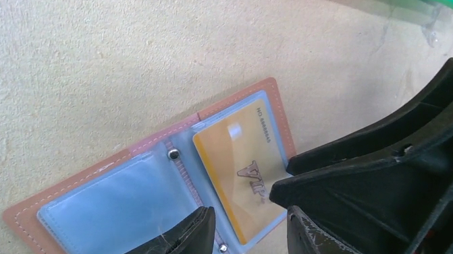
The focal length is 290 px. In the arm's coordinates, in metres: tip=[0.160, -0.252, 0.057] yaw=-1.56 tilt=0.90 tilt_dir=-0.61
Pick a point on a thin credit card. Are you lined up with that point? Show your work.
Thin credit card: at (237, 142)
Going straight down, the gripper lands at: (213, 196)
Offset right in the picture ≈ 0.017 m
Offset up in the picture ≈ 0.033 m
Picture right, in the arm's axes = (cos(yaw), sin(yaw)) = (cos(-1.56), sin(-1.56)) = (0.011, -1.000)
Picture up, in the arm's axes = (-sin(yaw), cos(yaw)) = (1.000, 0.011)
Move = offset right · picture right + offset up · picture up = 0.017 · (0.011, -1.000) + 0.033 · (1.000, 0.011) = (0.033, -0.017) m
Goal = tip + move = (0.160, -0.252) + (0.033, -0.017) = (0.193, -0.269) m
Distance to move = √(0.033² + (-0.017)²) = 0.037 m
Lined up (within 0.02 m)? 0.037 ≥ 0.02, so no
